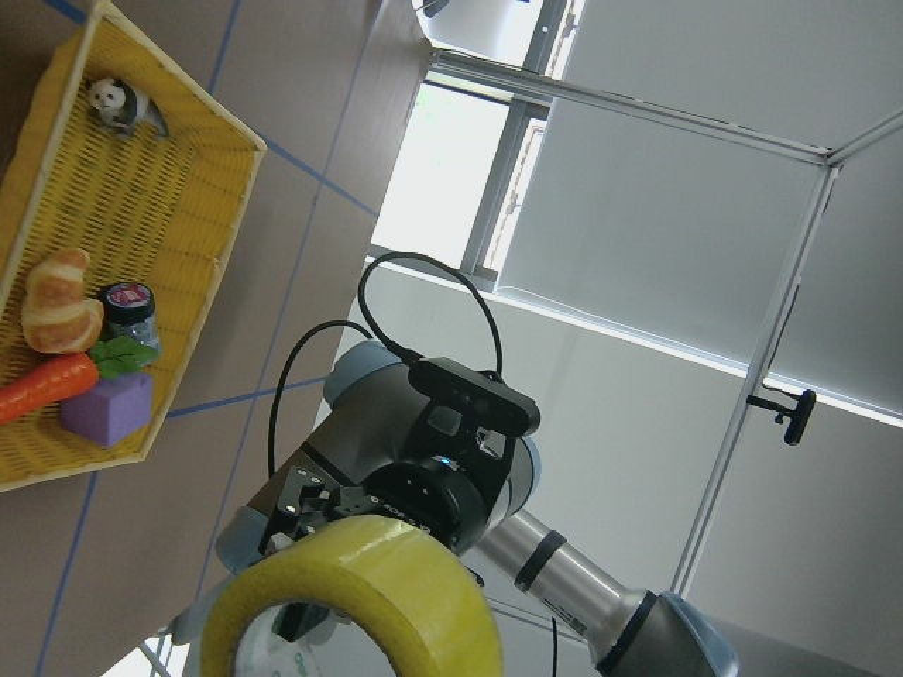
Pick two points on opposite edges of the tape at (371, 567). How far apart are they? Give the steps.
True size ≈ 9.7 cm
Opposite edges: (220, 595), (481, 595)
Size in pixels = 481 − 220 = 261 px
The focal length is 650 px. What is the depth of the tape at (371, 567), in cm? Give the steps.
Distance from the camera = focal length × true size / size in pixels = 650 × 9.7 / 261 = 24.2 cm
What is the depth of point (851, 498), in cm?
241.4
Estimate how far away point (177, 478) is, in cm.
97.0
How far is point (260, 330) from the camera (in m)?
1.08
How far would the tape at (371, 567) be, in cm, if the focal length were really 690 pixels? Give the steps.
Distance from the camera = focal length × true size / size in pixels = 690 × 9.7 / 261 = 25.6 cm
